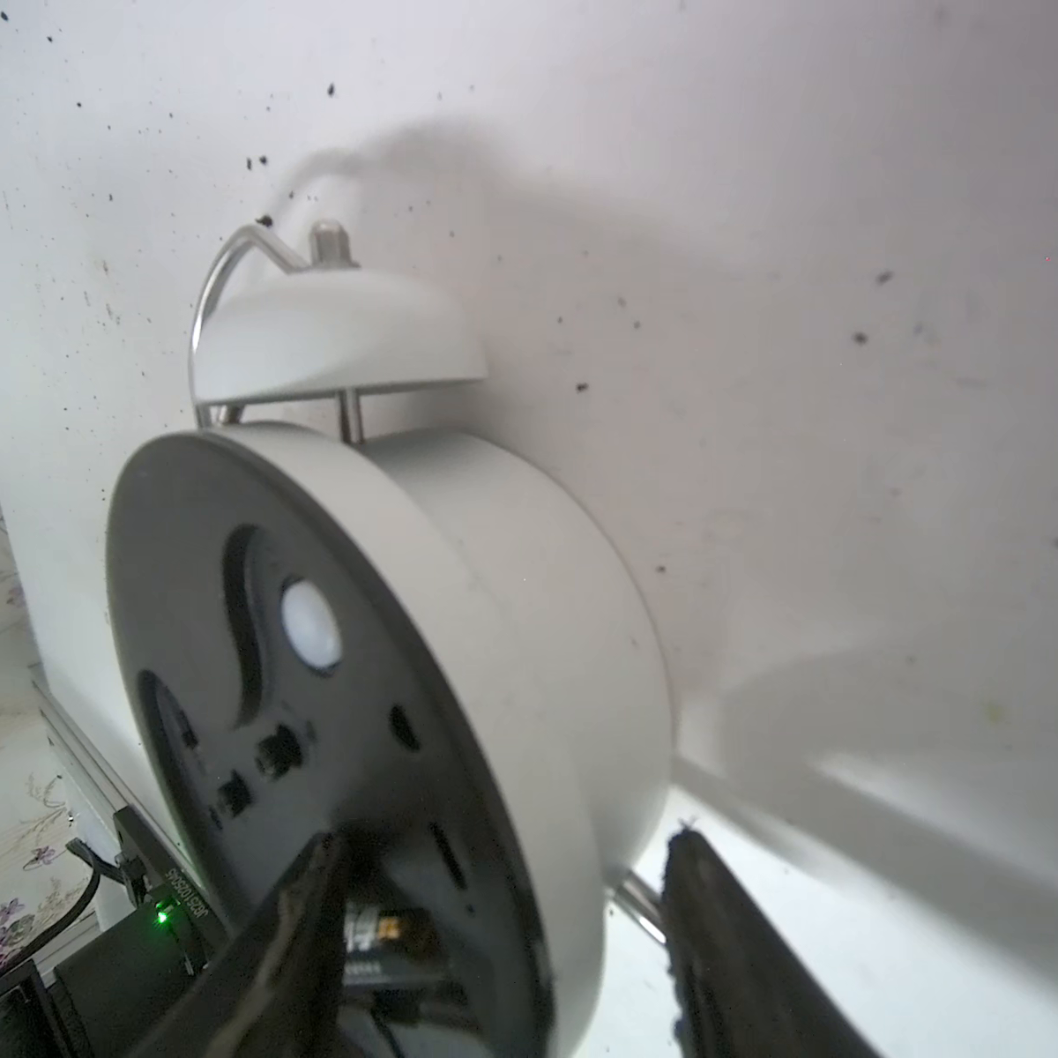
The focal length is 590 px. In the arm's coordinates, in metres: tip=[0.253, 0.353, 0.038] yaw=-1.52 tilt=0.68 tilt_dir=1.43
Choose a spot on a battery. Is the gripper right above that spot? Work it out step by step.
Battery: pixel (386, 929)
Spot straight below the gripper: (498, 863)
Error right in the image ~ -0.006 m
Error up in the image ~ 0.000 m
Image right, in the arm's axes = (cos(yaw), sin(yaw)) = (cos(-1.52), sin(-1.52)) = (0.051, -0.999)
Image up, in the arm's axes = (-sin(yaw), cos(yaw)) = (0.999, 0.051)
Move = error right * image right + error up * image up = -0.006 * (0.051, -0.999) + 0.000 * (0.999, 0.051) = (0.000, 0.006) m
Target = tip + move = (0.253, 0.353) + (0.000, 0.006) = (0.253, 0.359) m
Length of the move = sqrt(0.000**2 + 0.006**2) = 0.006 m
Lined up (within 0.02 m)? 0.006 < 0.02, so yes
